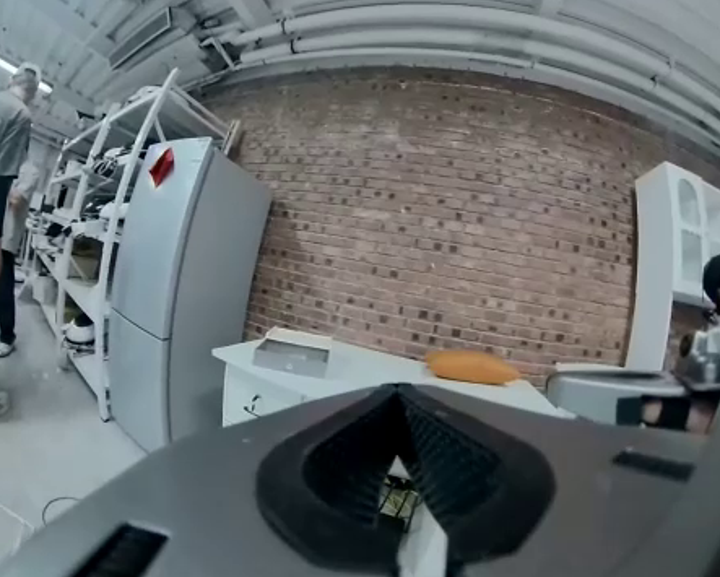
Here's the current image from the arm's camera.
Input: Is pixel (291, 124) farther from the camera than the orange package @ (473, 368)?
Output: yep
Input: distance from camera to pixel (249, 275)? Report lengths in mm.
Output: 1344
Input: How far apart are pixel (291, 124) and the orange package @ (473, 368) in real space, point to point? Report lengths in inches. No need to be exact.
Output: 70
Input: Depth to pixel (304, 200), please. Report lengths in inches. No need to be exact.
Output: 54
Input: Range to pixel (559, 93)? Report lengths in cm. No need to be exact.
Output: 96
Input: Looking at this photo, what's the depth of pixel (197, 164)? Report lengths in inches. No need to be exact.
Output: 33
